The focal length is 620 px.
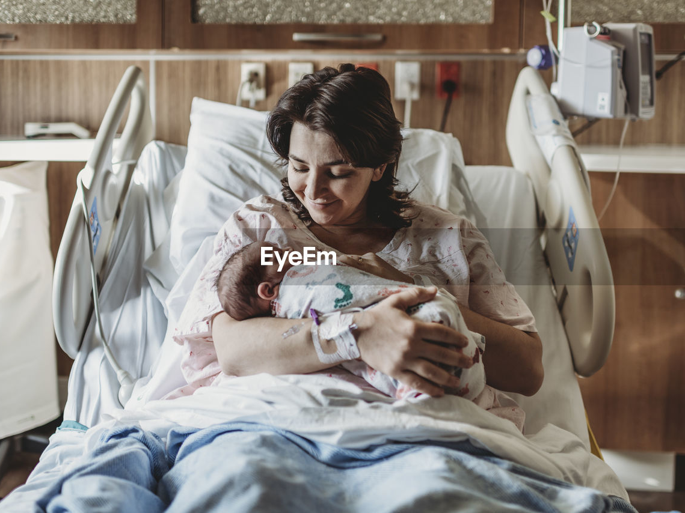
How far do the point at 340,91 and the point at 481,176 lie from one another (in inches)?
29.5

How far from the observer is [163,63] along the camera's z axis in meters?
2.19

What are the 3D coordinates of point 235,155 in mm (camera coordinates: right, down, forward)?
(-274, -260, 1599)

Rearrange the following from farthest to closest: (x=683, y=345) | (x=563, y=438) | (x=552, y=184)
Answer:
(x=683, y=345) > (x=552, y=184) > (x=563, y=438)

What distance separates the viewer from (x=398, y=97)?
7.04ft

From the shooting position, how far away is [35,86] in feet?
7.42

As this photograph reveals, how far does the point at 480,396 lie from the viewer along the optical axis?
1010 mm

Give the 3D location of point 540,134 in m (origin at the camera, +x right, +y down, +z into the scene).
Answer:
(0.51, -0.31, 1.58)

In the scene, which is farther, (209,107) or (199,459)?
(209,107)

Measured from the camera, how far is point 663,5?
2.06m

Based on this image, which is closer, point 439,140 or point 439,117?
point 439,140

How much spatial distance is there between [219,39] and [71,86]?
0.58 meters

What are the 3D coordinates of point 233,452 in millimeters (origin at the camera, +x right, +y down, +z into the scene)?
(-139, 252, 800)

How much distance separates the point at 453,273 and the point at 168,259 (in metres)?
0.73

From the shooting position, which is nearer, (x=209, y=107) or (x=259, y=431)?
(x=259, y=431)

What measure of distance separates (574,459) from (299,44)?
1594 mm

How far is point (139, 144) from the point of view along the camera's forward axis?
1.69 metres

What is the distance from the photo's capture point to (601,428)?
6.48ft

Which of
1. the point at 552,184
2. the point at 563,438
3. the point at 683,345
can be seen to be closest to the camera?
the point at 563,438

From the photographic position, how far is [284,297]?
1.00m

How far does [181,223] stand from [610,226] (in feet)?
4.27

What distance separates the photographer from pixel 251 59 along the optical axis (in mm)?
2139

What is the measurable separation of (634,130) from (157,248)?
5.46ft
